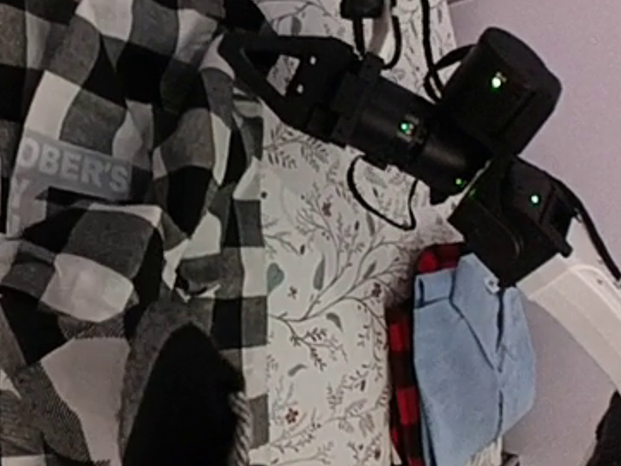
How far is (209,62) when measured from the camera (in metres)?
0.38

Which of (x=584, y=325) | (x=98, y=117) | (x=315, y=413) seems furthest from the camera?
(x=315, y=413)

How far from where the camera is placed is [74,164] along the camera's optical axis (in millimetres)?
318

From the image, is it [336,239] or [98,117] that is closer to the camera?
[98,117]

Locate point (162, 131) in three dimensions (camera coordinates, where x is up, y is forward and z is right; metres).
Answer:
(0.066, 0.370, -0.096)

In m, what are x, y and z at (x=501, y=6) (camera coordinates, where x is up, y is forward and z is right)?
(0.333, 0.810, 0.296)

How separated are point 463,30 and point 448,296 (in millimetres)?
469

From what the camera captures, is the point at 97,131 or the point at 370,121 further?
the point at 370,121

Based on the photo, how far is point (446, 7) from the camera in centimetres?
79.4

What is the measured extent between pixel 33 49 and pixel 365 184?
357 mm

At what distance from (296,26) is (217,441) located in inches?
19.03

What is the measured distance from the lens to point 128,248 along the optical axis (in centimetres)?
27.6

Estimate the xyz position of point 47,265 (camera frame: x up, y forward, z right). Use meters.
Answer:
(-0.018, 0.273, -0.131)

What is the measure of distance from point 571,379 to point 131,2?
777mm

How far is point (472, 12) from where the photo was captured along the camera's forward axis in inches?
33.02

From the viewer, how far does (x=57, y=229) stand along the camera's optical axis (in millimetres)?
288

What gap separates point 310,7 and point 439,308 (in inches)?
12.57

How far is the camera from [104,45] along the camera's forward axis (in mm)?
313

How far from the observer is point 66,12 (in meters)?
0.30

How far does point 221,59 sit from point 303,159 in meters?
0.15

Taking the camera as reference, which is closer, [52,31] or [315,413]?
[52,31]

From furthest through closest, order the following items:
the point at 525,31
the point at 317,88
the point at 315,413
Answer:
the point at 525,31 > the point at 315,413 > the point at 317,88

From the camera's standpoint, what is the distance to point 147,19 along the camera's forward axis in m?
0.36
